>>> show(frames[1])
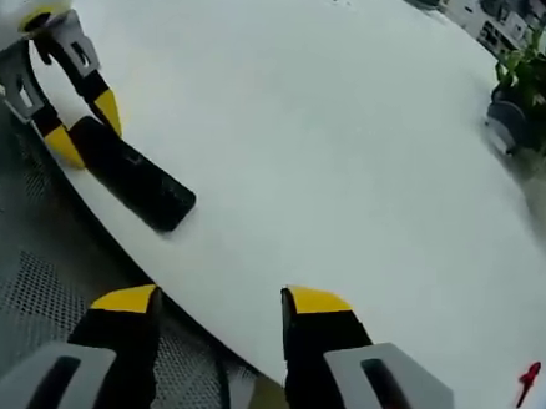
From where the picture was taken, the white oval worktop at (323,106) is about 0.273 m away.
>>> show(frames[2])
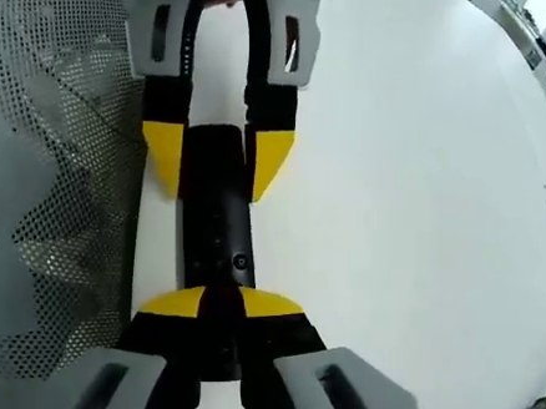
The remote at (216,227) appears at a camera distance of 0.137 m.
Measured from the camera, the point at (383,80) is 0.219 m away.
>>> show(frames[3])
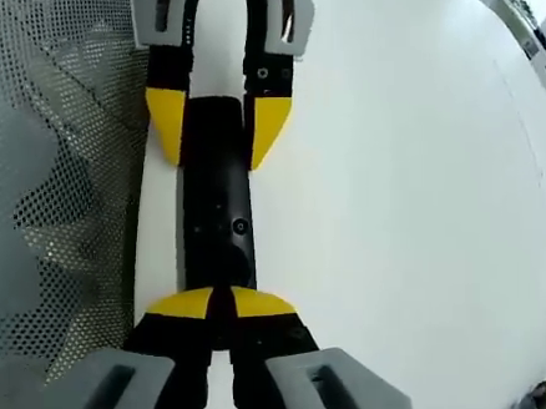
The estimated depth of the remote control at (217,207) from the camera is 0.137 m.
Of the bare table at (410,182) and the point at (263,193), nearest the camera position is the point at (263,193).
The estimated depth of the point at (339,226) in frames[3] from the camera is 0.165 m.
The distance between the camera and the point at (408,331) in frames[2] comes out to 0.155 m.
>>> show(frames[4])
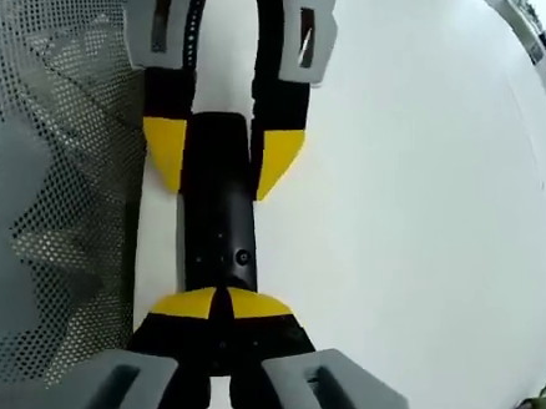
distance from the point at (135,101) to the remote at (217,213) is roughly 0.104 m
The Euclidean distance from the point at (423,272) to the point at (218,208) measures 0.157 m.
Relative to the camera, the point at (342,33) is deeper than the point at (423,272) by 0.033 m.
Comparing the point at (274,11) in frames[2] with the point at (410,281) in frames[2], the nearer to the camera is the point at (274,11) in frames[2].
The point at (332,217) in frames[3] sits 0.165 m from the camera.
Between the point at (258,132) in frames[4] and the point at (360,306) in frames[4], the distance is 0.125 m.
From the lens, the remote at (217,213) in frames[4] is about 0.133 m away.
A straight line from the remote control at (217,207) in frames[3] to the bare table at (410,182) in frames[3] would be 0.148 m long.
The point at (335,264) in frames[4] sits 0.157 m from the camera.
